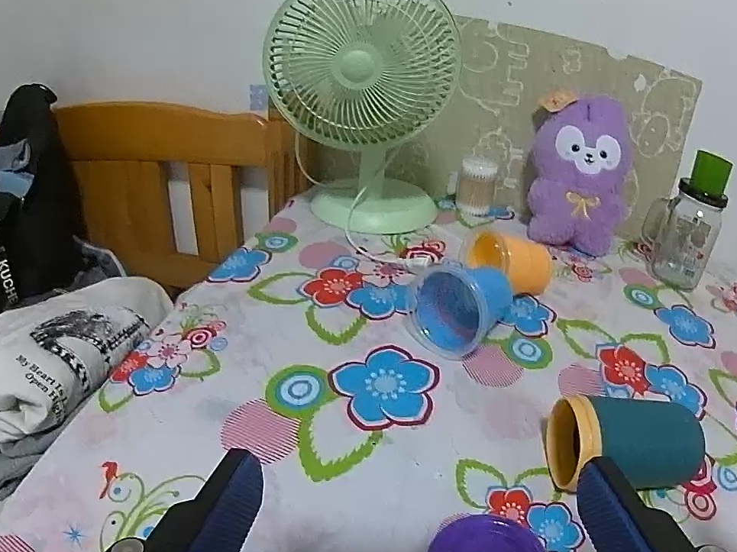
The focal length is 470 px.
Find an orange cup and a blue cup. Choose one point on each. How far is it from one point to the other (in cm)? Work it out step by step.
Orange cup: at (524, 259), depth ≈ 45.6 cm
Blue cup: at (447, 308), depth ≈ 43.0 cm
Gap in the image plane ≈ 9.3 cm
Depth gap = 45.6 - 43.0 = 2.6 cm
Straight-line distance = √(gap in the image plane² + depth gap²) = √(9.3² + 2.6²) = 9.7 cm
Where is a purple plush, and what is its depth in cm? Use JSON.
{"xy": [583, 146], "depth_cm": 56.6}
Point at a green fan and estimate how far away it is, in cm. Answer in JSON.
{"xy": [363, 49], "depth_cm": 41.7}
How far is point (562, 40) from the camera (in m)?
0.554
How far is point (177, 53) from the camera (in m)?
0.631
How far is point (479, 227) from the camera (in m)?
0.645
